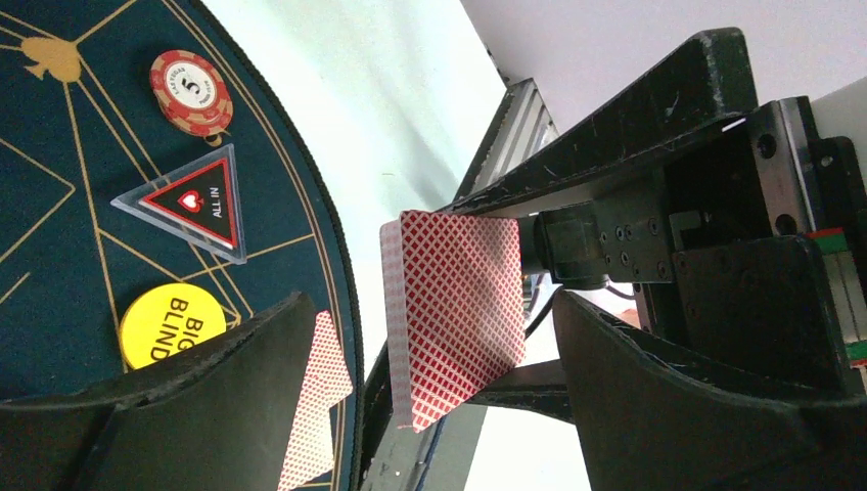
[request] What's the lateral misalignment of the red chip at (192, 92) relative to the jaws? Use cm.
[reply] Left by 14 cm.
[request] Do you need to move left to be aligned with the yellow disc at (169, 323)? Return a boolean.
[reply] True
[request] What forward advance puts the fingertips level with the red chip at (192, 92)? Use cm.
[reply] 14 cm.
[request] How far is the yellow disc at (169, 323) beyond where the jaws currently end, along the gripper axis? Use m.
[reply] 0.03 m.
